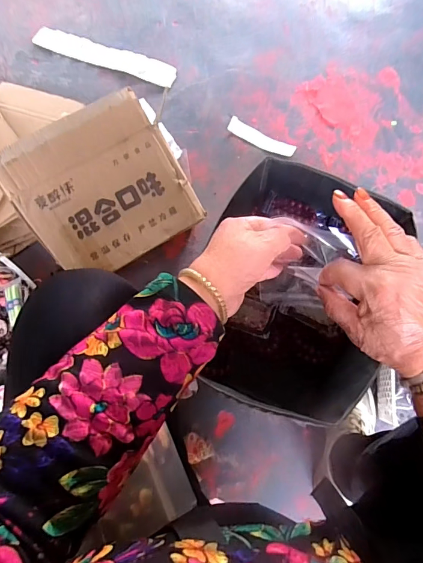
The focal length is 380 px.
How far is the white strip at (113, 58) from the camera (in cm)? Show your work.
Edge pixels: (35, 34), (175, 78)
True span ≈ 37.8 cm
Span in the image = √((175 - 35)² + (78 - 34)²) = 147 px
Distance from the camera = focal length × true span / span in the image = 380 × 37.8 / 147 = 97.7 cm
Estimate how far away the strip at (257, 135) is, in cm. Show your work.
Edge pixels: (228, 123), (293, 155)
True span ≈ 17.5 cm
Span in the image = √((293 - 228)² + (155 - 123)²) = 72 px
Distance from the camera = focal length × true span / span in the image = 380 × 17.5 / 72 = 92.4 cm
